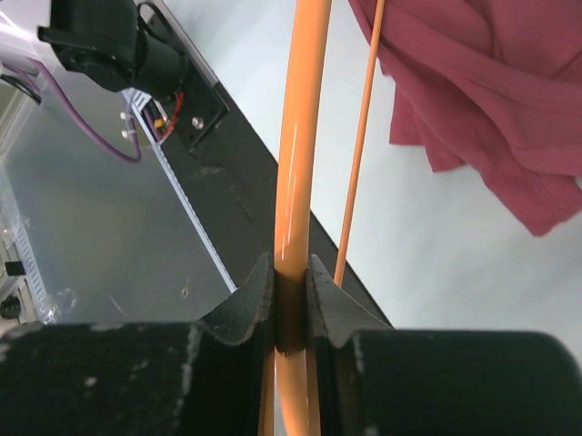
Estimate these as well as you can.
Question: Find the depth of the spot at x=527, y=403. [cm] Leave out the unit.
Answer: 3.0

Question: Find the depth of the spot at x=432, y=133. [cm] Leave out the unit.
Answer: 26.9

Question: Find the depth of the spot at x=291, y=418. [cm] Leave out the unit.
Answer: 11.9

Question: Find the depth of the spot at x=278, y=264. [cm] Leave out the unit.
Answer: 12.0

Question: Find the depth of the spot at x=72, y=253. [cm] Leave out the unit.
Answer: 55.5

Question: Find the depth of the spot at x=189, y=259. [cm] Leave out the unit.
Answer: 42.2

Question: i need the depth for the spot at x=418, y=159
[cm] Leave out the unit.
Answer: 29.9

